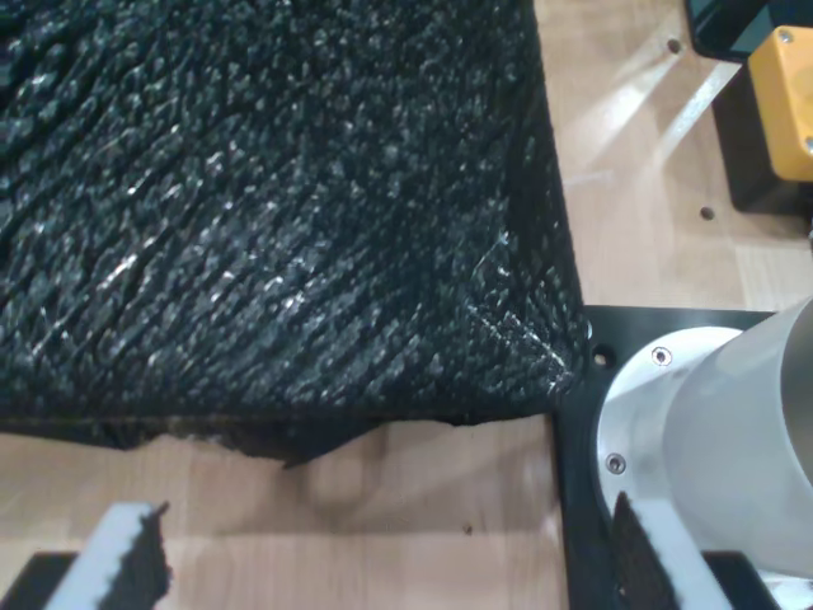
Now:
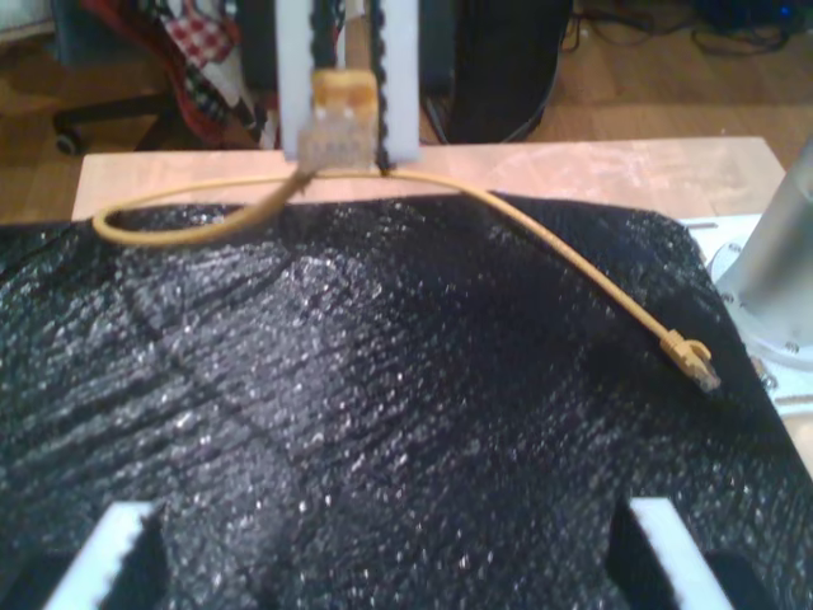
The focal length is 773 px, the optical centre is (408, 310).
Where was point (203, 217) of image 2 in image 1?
out of view
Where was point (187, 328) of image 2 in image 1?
out of view
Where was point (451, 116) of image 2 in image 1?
out of view
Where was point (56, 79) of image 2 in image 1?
out of view
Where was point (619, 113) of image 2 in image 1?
out of view
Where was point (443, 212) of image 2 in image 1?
out of view
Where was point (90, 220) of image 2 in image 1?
out of view
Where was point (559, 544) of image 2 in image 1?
out of view
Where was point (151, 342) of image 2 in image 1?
out of view
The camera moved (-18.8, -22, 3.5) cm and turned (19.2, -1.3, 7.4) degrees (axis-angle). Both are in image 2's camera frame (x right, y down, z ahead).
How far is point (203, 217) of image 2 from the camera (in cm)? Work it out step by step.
In image 1: out of view, so can't triangulate
Depth: about 52.1 cm
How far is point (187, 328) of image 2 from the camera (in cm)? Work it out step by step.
In image 1: out of view, so can't triangulate
Depth: about 46.4 cm
